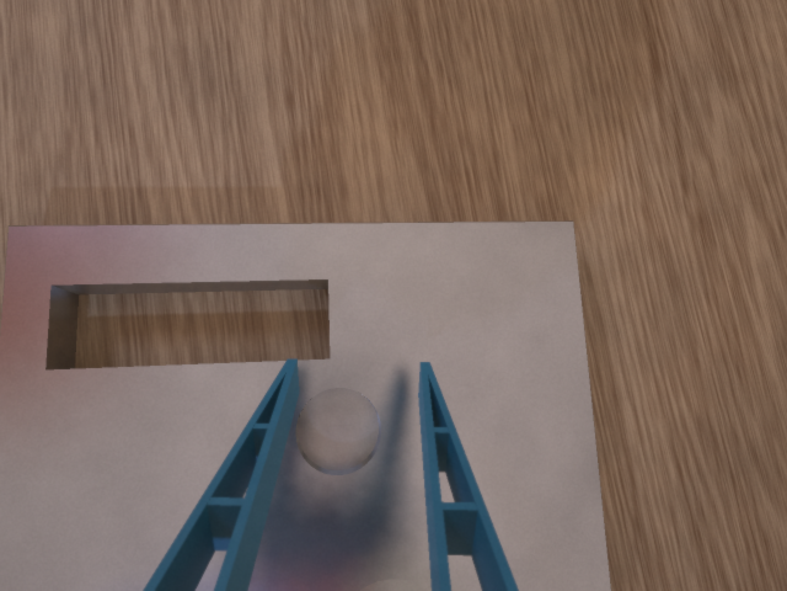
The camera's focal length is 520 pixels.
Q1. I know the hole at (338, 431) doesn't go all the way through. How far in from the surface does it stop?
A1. 10 mm

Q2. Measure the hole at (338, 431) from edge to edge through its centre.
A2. 28 mm

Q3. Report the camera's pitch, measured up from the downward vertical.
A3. 11 deg

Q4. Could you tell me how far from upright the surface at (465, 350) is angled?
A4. 90 deg

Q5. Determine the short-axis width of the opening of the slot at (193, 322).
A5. 27 mm

